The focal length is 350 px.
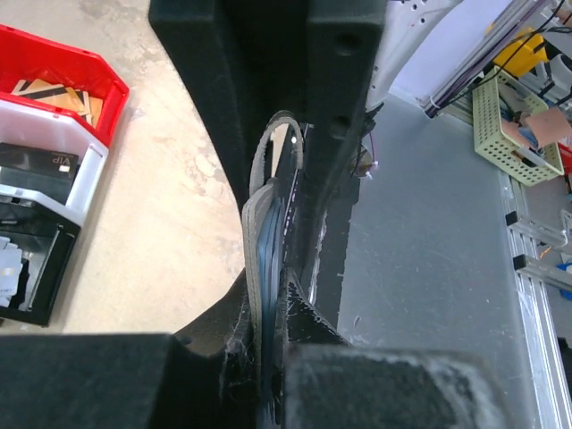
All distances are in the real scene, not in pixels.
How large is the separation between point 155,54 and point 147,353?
715 mm

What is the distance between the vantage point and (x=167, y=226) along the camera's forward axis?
49.5cm

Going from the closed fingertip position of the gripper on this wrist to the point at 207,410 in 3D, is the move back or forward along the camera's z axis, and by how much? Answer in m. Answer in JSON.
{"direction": "back", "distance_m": 0.095}

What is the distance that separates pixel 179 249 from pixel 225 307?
0.413 meters

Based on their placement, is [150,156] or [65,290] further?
[150,156]

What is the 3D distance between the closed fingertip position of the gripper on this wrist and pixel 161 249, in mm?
370

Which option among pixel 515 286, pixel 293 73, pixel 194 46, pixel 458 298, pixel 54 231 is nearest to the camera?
pixel 194 46

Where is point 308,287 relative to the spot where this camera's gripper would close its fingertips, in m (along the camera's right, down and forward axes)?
(0.036, 0.082, 0.384)

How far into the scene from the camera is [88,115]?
51.3 cm

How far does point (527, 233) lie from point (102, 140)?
2.923ft

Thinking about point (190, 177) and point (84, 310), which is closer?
point (84, 310)

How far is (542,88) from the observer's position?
1210mm

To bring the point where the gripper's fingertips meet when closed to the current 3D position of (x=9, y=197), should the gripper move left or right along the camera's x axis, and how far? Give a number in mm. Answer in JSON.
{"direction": "left", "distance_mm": 287}

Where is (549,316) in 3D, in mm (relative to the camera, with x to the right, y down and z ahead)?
(537, 206, 712)

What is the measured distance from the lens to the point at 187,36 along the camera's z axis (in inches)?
3.97

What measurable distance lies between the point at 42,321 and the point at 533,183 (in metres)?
1.051

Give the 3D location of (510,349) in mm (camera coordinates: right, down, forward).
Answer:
(405, 241, 631)

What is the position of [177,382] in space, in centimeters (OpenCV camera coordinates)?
(-1.3, 1.9, 3.9)

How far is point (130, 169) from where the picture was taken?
1.679 feet

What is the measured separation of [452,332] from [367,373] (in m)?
0.653

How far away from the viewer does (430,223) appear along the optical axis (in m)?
0.698

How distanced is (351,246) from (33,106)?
48.9 centimetres

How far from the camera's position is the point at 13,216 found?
0.390m

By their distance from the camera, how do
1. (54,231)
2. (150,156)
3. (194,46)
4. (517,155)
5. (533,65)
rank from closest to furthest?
(194,46) → (54,231) → (150,156) → (517,155) → (533,65)

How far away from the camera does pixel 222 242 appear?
517 millimetres

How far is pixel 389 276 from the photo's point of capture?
1.962ft

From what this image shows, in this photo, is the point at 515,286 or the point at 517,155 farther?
the point at 517,155
